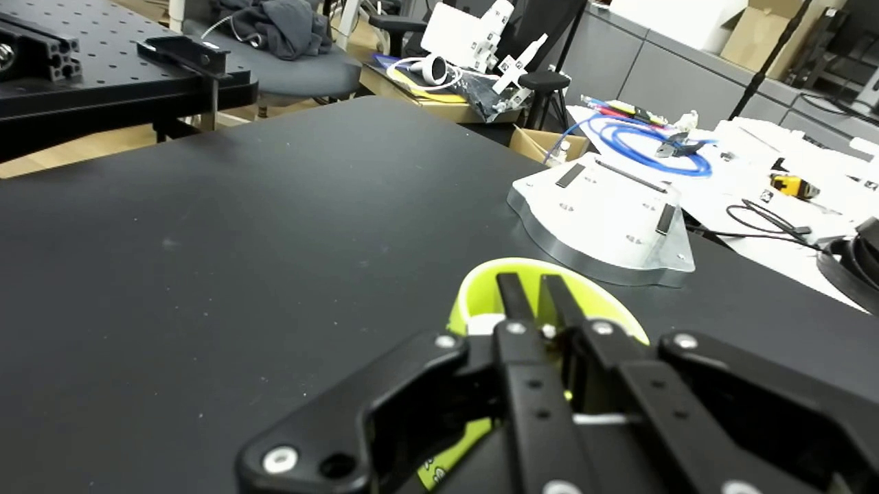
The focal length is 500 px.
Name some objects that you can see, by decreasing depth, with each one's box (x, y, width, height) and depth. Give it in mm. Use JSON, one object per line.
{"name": "cardboard box", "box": [720, 0, 126, 80], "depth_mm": 2001}
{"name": "gray office chair", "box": [182, 0, 179, 118], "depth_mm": 1626}
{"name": "white robot part", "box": [421, 0, 93, 73], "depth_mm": 1626}
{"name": "white robot part", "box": [492, 34, 56, 60], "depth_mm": 1556}
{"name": "cardboard box", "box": [509, 127, 80, 36], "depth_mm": 1547}
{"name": "cardboard box", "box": [360, 65, 160, 59], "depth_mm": 1536}
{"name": "blue cable", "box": [543, 114, 169, 63], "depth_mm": 924}
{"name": "black perforated metal table", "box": [0, 0, 257, 162], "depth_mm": 429}

